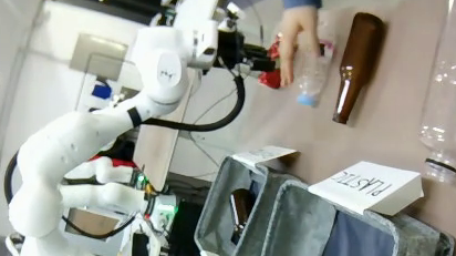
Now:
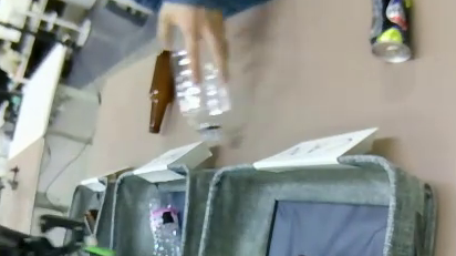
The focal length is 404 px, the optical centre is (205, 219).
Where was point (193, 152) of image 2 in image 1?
[400, 190]
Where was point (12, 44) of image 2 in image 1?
out of view
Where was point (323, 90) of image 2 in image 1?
out of view
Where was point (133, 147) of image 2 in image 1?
[305, 126]
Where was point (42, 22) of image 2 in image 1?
out of view
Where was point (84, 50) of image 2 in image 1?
out of view
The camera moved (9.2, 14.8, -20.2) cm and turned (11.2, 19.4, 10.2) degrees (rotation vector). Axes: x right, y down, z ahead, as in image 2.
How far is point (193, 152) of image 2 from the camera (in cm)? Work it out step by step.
Same point in image 1: (400, 190)
Lens distortion: too large to triangulate
Depth by eye ≈ 69.5 cm
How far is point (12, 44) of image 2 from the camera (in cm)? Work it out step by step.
Same point in image 1: out of view, so can't triangulate
Depth by eye ≈ 456.4 cm
